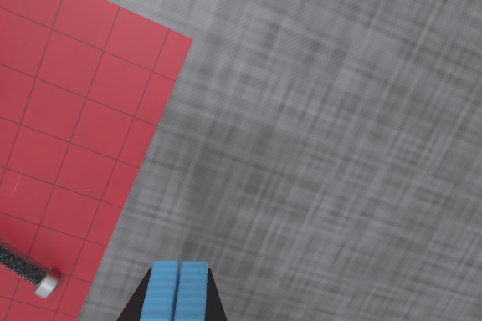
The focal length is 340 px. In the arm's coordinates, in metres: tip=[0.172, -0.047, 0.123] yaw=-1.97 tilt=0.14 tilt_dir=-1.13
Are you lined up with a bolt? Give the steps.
Bolt: pixel (12, 262)
Spot straight below the gripper: (182, 152)
Error right in the image ≈ -0.101 m
Error up in the image ≈ -0.061 m
Image right, in the arm's axes = (cos(yaw), sin(yaw)) = (cos(-1.97), sin(-1.97)) = (-0.389, -0.921)
Image up, in the arm's axes = (-sin(yaw), cos(yaw)) = (0.921, -0.389)
Move = error right × image right + error up × image up = -0.101 × (-0.389, -0.921) + (-0.061) × (0.921, -0.389) = (-0.017, 0.117) m
New position = tip + move = (0.172, -0.047) + (-0.017, 0.117) = (0.155, 0.070) m
Distance to move = √((-0.017)² + 0.117²) = 0.118 m
Lined up (within 0.02 m)? 0.118 ≥ 0.02, so no
